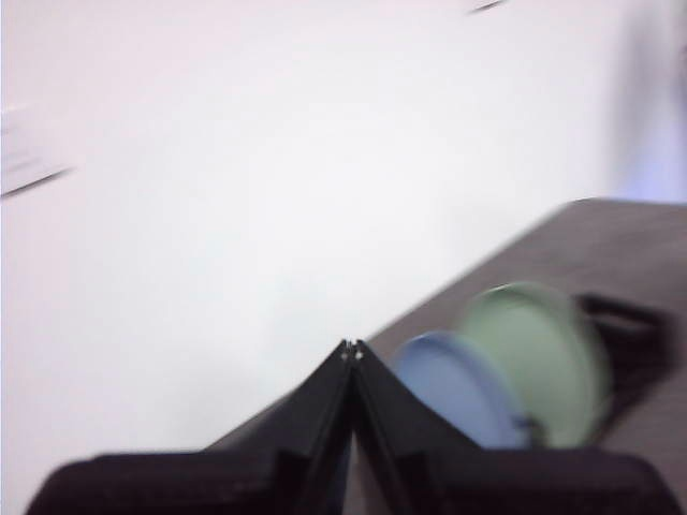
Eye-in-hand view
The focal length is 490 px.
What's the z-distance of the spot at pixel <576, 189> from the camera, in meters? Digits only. 1.175
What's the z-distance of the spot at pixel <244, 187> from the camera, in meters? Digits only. 0.750
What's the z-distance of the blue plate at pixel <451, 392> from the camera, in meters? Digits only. 0.541
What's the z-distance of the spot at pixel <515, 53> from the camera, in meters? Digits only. 1.010
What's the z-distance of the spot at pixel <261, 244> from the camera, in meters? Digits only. 0.778
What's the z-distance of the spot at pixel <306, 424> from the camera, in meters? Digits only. 0.087
